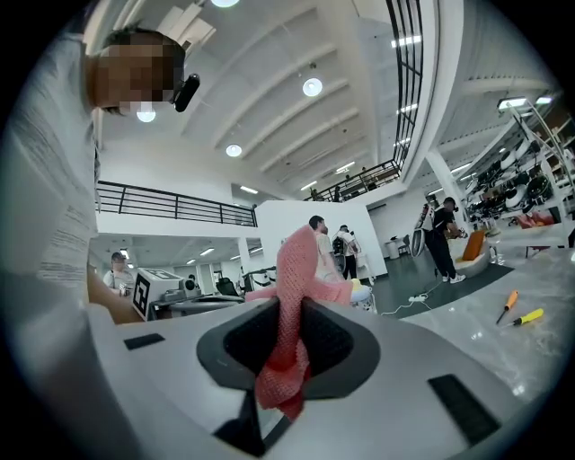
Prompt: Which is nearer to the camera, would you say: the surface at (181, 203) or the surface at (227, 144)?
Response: surface at (181, 203)

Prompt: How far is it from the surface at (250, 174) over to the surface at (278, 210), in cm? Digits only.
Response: 252

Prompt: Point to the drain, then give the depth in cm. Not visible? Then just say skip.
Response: skip

